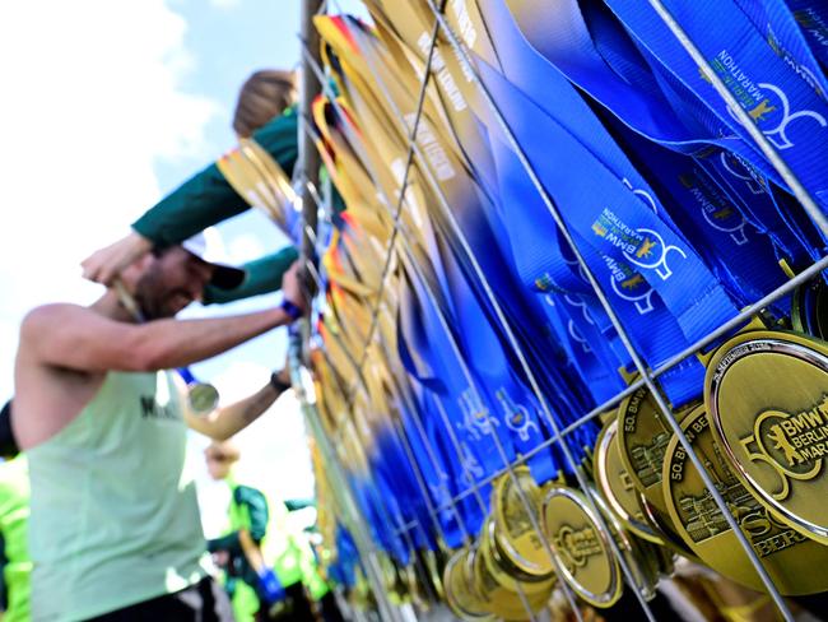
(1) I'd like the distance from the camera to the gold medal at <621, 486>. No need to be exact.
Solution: 63 cm
